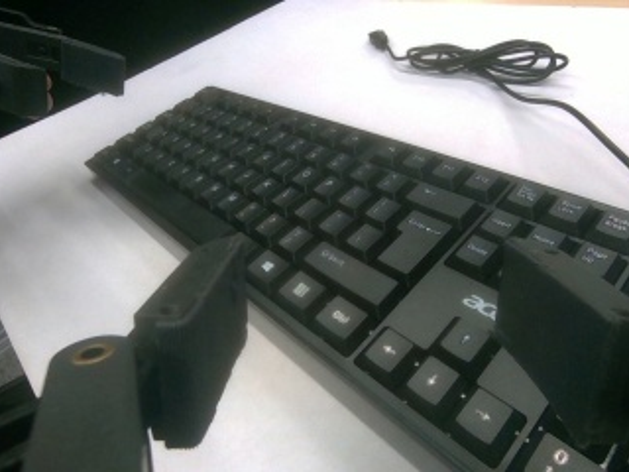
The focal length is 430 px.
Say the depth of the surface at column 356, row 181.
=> 23.0 cm
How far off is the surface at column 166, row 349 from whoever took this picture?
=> 6.7 cm
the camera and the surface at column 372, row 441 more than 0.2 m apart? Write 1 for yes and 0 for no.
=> 0
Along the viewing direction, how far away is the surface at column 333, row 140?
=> 26.4 cm
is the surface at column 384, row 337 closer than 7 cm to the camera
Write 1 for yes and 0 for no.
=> 0
